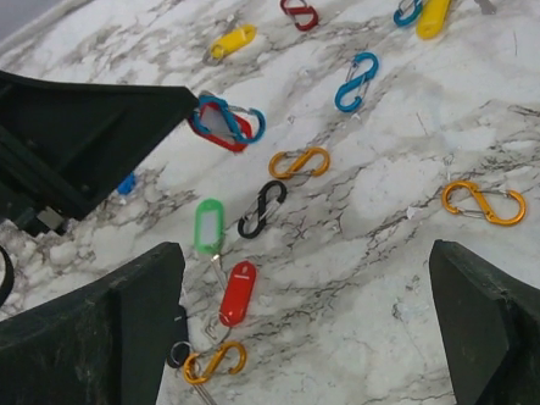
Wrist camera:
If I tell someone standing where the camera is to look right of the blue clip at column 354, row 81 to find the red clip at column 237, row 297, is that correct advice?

no

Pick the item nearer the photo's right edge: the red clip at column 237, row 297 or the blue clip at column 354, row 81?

the blue clip

